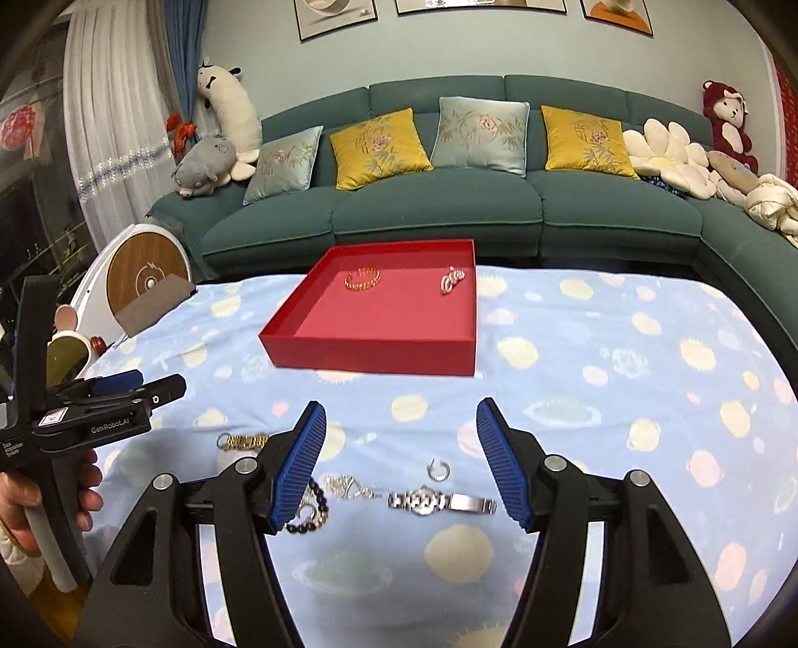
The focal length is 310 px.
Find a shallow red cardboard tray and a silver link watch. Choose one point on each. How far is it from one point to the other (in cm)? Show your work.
Shallow red cardboard tray: pixel (369, 344), depth ~ 29.4 cm
Silver link watch: pixel (442, 501), depth ~ 20.0 cm
Gap in the image plane ~ 12.8 cm
Depth gap = 29.4 - 20.0 = 9.4 cm
Total distance = sqrt(gap in the image plane**2 + depth gap**2) = sqrt(12.8**2 + 9.4**2) = 15.9 cm
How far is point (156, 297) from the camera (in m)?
0.559
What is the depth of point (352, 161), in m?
1.194
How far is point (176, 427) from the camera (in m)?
0.274
